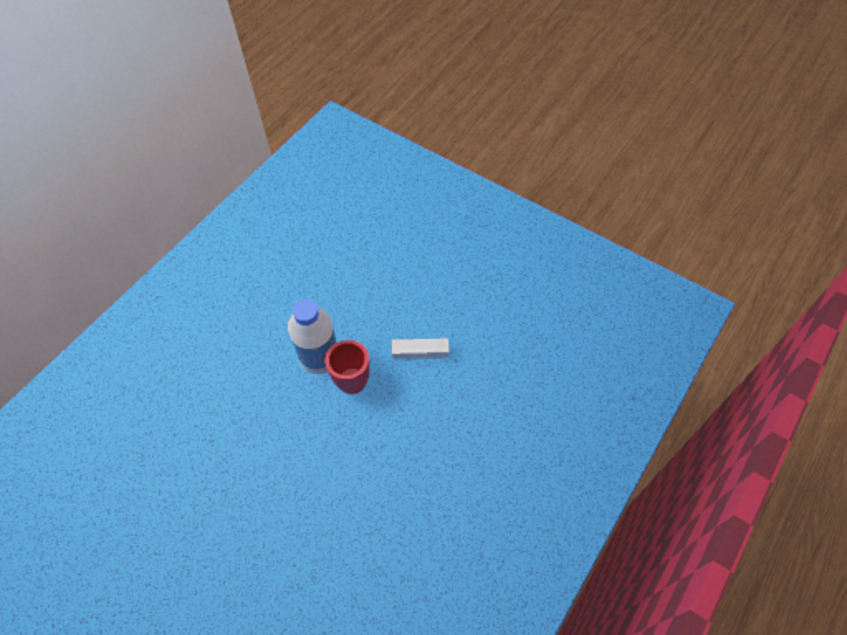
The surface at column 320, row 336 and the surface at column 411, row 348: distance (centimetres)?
13.1

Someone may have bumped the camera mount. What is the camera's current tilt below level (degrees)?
60

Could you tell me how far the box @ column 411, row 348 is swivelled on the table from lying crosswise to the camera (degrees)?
2

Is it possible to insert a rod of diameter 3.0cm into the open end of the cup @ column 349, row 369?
Yes

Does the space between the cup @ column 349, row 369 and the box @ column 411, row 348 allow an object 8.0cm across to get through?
No

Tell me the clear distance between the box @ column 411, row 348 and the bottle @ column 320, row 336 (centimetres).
7.2

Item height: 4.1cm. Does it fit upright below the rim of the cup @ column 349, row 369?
Yes

